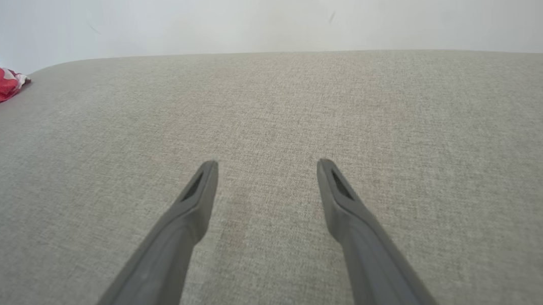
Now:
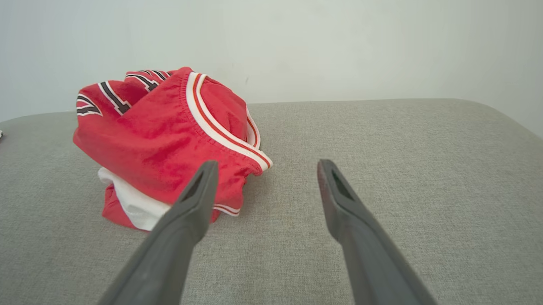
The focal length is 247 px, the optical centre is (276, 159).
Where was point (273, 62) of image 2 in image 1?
out of view
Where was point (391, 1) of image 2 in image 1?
out of view
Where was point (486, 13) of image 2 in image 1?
out of view
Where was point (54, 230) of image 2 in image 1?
[9, 247]
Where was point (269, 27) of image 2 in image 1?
out of view
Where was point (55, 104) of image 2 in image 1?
[107, 51]
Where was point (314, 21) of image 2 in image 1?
out of view
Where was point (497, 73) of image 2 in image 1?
out of view
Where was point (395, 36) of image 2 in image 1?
out of view
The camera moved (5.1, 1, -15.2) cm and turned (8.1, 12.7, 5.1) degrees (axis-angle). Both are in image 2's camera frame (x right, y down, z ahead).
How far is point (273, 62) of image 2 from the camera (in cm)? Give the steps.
Same point in image 1: out of view, so can't triangulate
Depth ≈ 59.1 cm
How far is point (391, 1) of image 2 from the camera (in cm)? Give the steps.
Same point in image 1: out of view, so can't triangulate
Depth ≈ 50.4 cm
